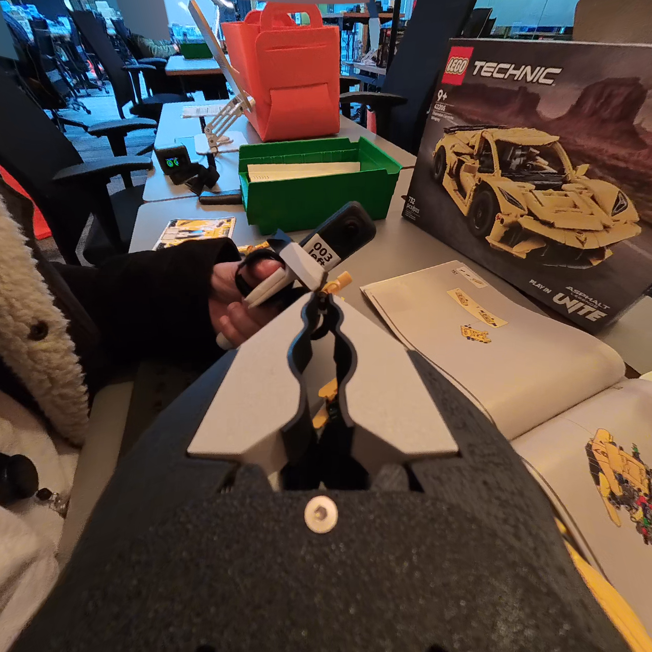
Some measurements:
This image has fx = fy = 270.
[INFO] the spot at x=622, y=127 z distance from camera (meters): 0.279
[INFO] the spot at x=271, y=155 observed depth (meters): 0.603
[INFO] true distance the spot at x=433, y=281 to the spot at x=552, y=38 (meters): 4.660
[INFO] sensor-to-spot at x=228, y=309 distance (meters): 0.256
